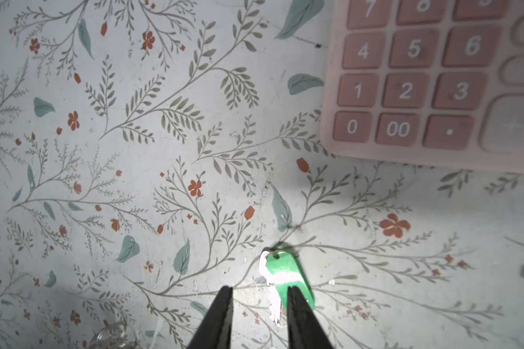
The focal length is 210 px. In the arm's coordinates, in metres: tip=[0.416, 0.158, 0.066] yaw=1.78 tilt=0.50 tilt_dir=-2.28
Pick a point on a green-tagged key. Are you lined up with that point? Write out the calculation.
Green-tagged key: at (280, 269)
Where the gripper would land: (281, 252)
Error right in the image ≈ 0.000 m
Error up in the image ≈ -0.009 m
Image right, in the arm's axes = (cos(yaw), sin(yaw)) = (cos(1.78), sin(1.78)) = (-0.208, 0.978)
Image up, in the arm's axes = (-sin(yaw), cos(yaw)) = (-0.978, -0.208)
Move = error right * image right + error up * image up = 0.000 * (-0.208, 0.978) + (-0.009) * (-0.978, -0.208) = (0.009, 0.002) m
New position = tip + move = (0.416, 0.158) + (0.009, 0.002) = (0.425, 0.160) m
Length of the move = sqrt(0.009^2 + 0.002^2) = 0.009 m
Lined up (within 0.02 m)? 0.009 < 0.02, so yes
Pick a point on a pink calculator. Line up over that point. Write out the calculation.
Pink calculator: at (446, 82)
Where the gripper would land: (281, 252)
Error right in the image ≈ 0.080 m
Error up in the image ≈ 0.091 m
Image right, in the arm's axes = (cos(yaw), sin(yaw)) = (cos(1.78), sin(1.78)) = (-0.208, 0.978)
Image up, in the arm's axes = (-sin(yaw), cos(yaw)) = (-0.978, -0.208)
Move = error right * image right + error up * image up = 0.080 * (-0.208, 0.978) + 0.091 * (-0.978, -0.208) = (-0.106, 0.059) m
New position = tip + move = (0.416, 0.158) + (-0.106, 0.059) = (0.310, 0.217) m
Length of the move = sqrt((-0.106)^2 + 0.059^2) = 0.121 m
Already lined up (within 0.02 m)? 0.121 >= 0.02, so no
